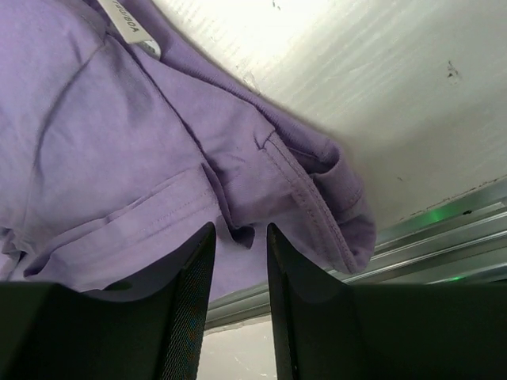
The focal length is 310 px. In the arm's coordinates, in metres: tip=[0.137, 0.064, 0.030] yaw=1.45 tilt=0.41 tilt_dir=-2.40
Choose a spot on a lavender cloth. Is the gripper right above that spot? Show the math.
Lavender cloth: pixel (129, 150)
Where the gripper would land: (247, 217)
Offset right in the image ~ -0.063 m
Offset up in the image ~ 0.027 m
Image right, in the arm's axes = (cos(yaw), sin(yaw)) = (cos(1.45), sin(1.45)) = (0.121, 0.993)
Image up, in the arm's axes = (-sin(yaw), cos(yaw)) = (-0.993, 0.121)
Move = offset right * image right + offset up * image up = -0.063 * (0.121, 0.993) + 0.027 * (-0.993, 0.121) = (-0.034, -0.059) m
Goal = tip + move = (0.137, 0.064) + (-0.034, -0.059) = (0.103, 0.005) m
Distance to move = sqrt((-0.034)**2 + (-0.059)**2) = 0.068 m
Lined up (within 0.02 m)? 0.068 >= 0.02, so no
